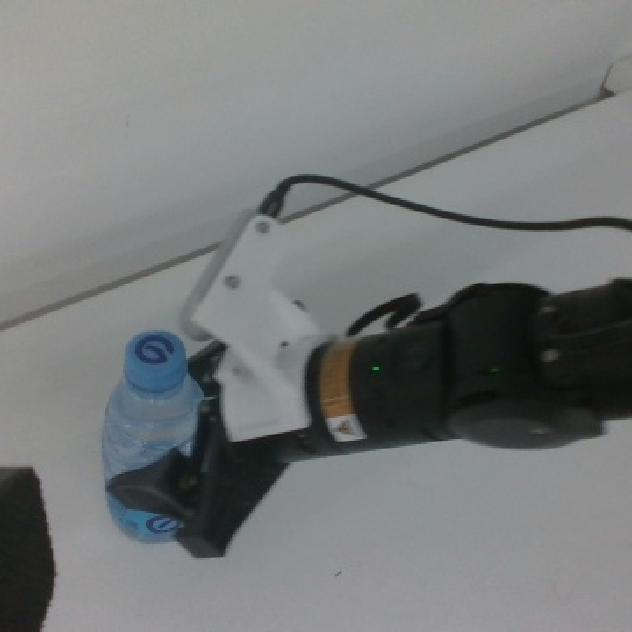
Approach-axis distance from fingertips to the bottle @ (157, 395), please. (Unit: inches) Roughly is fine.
11
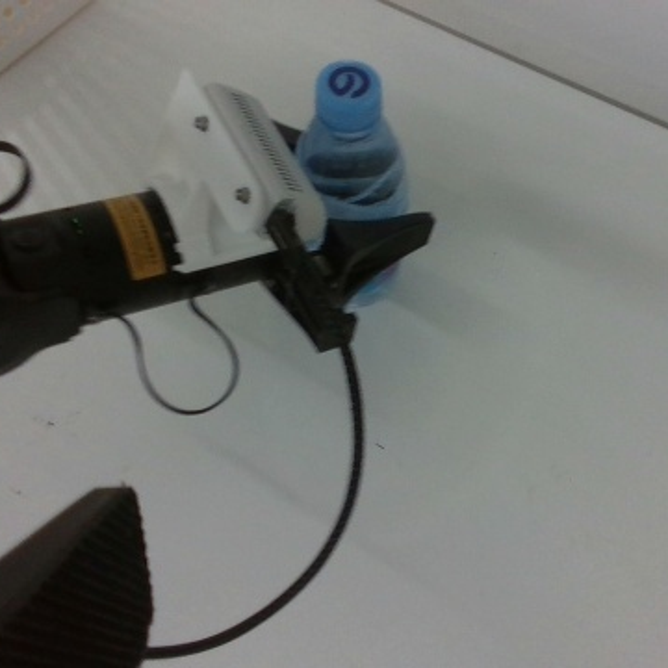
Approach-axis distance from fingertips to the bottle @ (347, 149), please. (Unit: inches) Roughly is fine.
13
